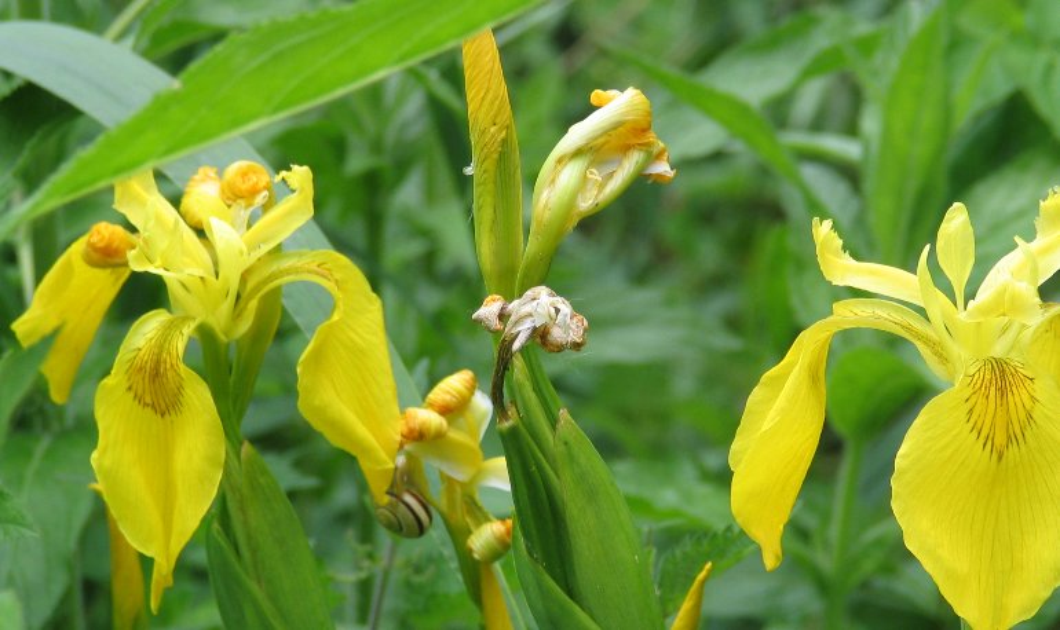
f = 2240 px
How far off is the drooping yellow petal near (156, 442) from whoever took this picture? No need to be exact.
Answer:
Approximately 41 centimetres.
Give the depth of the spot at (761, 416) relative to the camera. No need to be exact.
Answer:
Approximately 39 centimetres.
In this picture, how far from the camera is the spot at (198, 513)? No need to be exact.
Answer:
Approximately 40 centimetres.
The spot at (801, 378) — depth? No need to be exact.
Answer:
Approximately 39 centimetres.
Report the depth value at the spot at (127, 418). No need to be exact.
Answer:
Approximately 41 centimetres.
